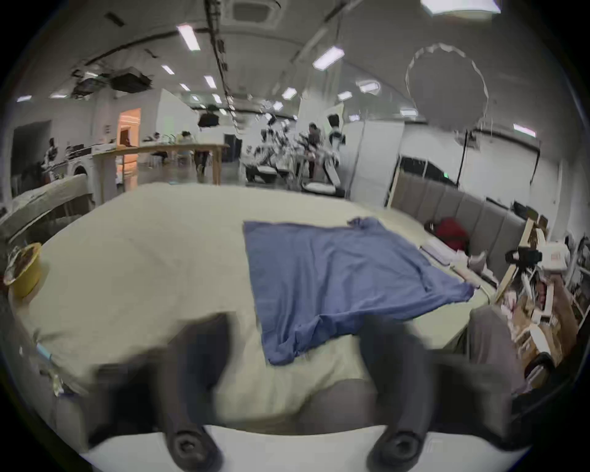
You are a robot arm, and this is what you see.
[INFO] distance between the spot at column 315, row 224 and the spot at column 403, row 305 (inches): 17.8
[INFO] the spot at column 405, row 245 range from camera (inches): 23.3
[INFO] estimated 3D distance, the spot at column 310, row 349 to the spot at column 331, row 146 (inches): 107.8
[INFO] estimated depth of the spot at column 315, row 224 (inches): 26.9
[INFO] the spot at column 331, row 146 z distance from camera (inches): 95.1
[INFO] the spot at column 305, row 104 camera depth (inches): 193.1
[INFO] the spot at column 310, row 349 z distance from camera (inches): 8.6
